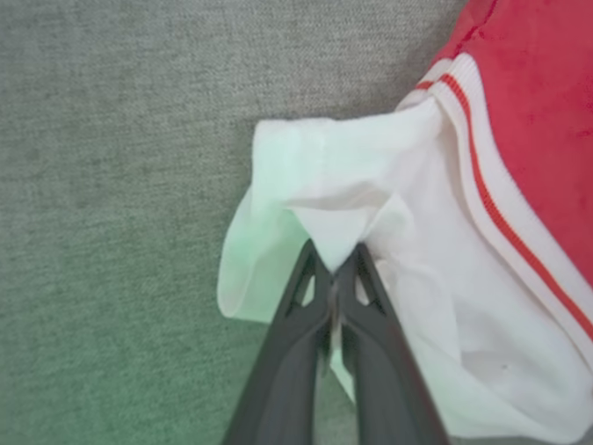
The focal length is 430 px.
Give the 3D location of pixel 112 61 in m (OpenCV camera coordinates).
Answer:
(-0.053, -0.046, 0.124)

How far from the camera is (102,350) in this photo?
126 millimetres

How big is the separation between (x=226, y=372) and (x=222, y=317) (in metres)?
0.016

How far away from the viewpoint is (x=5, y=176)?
121mm

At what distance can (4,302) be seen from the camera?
122 mm

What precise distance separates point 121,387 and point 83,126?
73 mm

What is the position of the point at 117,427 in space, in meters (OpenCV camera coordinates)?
(-0.049, 0.056, 0.128)

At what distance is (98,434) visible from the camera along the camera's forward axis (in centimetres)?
12.8

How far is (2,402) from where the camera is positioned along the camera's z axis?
0.124 meters

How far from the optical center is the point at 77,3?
123 millimetres

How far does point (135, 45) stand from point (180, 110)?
2.3 centimetres

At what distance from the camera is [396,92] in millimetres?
133

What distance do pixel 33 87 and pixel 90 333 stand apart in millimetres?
69

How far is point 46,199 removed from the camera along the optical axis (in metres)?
0.122

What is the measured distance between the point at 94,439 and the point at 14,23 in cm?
11.7

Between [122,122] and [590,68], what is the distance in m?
0.168

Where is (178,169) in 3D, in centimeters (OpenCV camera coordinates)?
(-3.4, -1.5, 12.6)

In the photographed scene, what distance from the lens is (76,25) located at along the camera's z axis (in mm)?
123
